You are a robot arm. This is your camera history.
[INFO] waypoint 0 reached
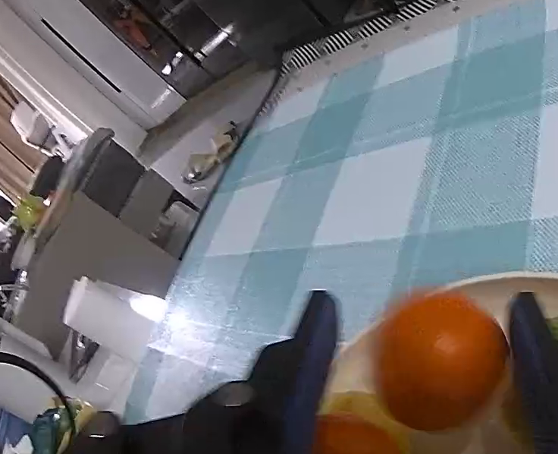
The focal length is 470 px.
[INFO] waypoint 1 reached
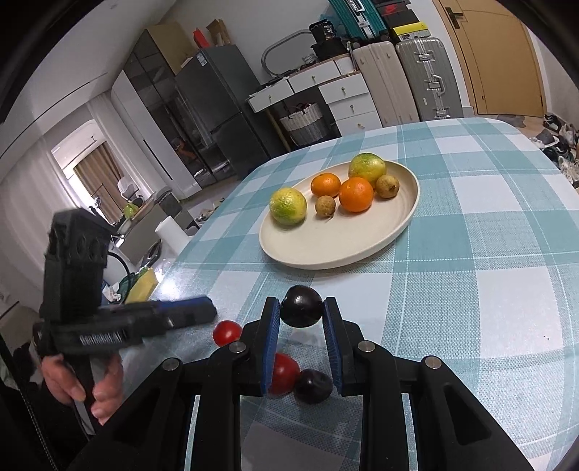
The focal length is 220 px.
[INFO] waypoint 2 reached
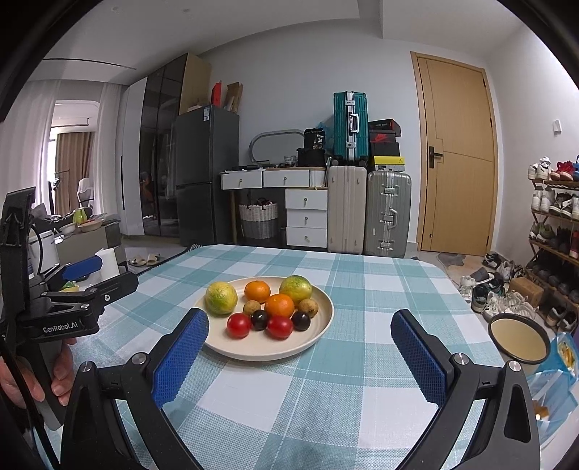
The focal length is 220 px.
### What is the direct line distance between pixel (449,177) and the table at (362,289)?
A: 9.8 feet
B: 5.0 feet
A: 9.8 feet

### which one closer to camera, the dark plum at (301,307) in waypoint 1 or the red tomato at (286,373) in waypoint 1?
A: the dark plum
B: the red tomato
A: the dark plum

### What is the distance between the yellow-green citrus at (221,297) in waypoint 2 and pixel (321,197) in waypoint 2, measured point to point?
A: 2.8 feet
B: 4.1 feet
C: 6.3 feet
C: 6.3 feet

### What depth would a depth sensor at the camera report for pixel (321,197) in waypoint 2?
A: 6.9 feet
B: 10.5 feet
A: 6.9 feet

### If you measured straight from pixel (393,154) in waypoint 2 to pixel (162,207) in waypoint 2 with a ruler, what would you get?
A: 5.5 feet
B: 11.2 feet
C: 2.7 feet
B: 11.2 feet

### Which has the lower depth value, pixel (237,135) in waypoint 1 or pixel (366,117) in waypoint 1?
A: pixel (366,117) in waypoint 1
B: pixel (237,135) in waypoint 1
A: pixel (366,117) in waypoint 1

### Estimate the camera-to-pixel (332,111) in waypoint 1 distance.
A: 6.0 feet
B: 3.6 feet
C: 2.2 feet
A: 6.0 feet

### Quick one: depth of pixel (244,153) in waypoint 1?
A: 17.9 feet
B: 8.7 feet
B: 8.7 feet

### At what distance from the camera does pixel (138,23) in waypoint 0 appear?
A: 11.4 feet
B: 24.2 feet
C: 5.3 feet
A: 11.4 feet

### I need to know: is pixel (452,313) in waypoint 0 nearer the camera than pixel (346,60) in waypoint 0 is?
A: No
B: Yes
B: Yes

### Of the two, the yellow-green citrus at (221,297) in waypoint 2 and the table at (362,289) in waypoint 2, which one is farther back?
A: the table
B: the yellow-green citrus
A: the table

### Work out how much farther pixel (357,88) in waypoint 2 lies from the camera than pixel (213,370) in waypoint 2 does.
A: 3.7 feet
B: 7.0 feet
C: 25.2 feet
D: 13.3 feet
B: 7.0 feet

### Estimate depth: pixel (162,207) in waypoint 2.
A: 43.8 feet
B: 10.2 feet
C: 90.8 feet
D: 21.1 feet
B: 10.2 feet

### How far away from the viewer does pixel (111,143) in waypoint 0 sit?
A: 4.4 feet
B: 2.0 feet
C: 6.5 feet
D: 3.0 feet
C: 6.5 feet

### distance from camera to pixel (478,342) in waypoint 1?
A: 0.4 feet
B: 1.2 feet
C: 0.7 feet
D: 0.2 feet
A: 0.4 feet

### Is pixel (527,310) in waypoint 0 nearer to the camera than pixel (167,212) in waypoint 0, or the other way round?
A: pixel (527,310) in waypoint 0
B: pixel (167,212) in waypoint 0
A: pixel (527,310) in waypoint 0

